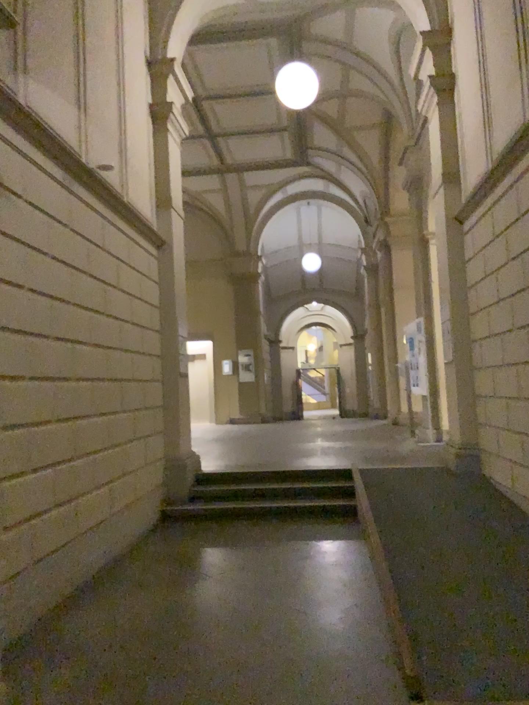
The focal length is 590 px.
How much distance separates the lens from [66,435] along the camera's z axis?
13.2 ft

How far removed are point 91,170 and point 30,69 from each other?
94 centimetres

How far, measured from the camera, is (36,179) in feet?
12.3

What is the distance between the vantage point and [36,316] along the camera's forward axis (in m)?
3.67

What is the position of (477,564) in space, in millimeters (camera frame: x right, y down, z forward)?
(1334, 1375, 3680)

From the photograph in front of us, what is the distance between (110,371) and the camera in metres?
4.88

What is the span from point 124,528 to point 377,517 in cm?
212

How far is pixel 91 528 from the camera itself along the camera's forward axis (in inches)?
172

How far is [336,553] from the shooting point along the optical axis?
14.6 ft

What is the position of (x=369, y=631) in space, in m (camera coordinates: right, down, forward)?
(0.56, 1.53, 3.14)

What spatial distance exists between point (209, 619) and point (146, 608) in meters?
0.44

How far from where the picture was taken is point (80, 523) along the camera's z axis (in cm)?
418

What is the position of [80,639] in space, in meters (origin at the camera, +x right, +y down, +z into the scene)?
(-0.99, 1.59, 3.17)

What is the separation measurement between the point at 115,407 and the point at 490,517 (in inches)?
123

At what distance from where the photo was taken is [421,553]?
3891 mm

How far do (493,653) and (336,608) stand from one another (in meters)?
0.97

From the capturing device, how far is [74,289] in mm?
4246
